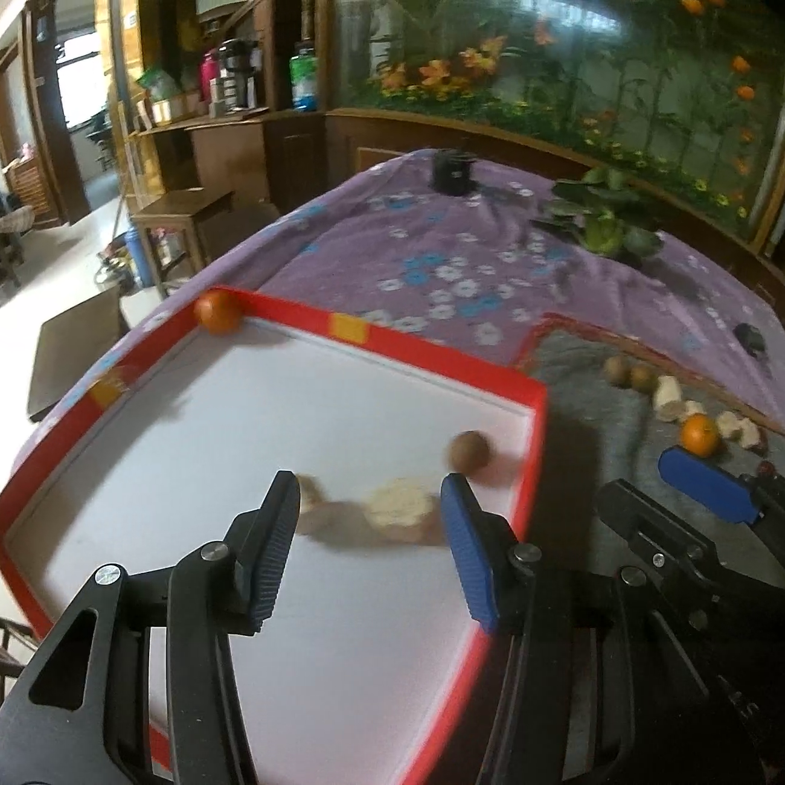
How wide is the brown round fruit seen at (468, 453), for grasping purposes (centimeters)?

~2.4 centimeters

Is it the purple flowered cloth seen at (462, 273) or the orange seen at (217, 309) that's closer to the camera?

the orange

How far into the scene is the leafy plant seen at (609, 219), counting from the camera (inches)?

~13.9 inches

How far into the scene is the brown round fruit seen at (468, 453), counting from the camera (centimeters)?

~18.2 centimeters

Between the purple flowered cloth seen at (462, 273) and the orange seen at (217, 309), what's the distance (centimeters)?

~22.7 centimeters

